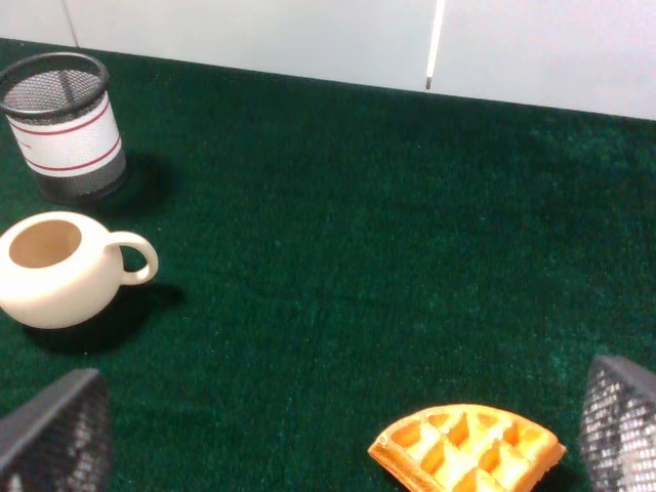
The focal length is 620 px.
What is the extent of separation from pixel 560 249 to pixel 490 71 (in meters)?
0.233

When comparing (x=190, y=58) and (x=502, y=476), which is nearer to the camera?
(x=502, y=476)

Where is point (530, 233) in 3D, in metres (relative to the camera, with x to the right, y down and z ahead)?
(0.170, -0.012, 0.534)

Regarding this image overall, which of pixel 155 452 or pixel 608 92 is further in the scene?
pixel 608 92

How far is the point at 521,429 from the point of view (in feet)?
1.238

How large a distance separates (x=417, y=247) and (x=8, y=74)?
365mm

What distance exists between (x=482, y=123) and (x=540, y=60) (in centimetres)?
8.7

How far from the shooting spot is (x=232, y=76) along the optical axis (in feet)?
2.258

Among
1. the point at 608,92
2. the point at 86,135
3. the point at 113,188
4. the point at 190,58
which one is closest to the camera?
the point at 86,135

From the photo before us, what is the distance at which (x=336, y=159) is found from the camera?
0.597 m

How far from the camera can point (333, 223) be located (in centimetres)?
53.8

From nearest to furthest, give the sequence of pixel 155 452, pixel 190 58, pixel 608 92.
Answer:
pixel 155 452, pixel 608 92, pixel 190 58

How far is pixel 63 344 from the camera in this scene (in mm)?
450

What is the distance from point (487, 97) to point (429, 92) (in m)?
0.062

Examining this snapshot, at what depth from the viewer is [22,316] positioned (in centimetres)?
42.5

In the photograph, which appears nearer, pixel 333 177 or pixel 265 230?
pixel 265 230

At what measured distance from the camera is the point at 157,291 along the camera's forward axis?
19.06 inches

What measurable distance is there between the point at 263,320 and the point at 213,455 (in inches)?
4.22

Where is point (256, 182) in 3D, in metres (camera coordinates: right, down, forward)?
(-0.067, -0.059, 0.571)

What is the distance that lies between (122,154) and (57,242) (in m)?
0.130

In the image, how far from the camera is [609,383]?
10.7cm

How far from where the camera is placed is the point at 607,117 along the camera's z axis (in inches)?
25.71

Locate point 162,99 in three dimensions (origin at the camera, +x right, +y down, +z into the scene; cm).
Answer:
(-17.5, -15.3, 65.6)
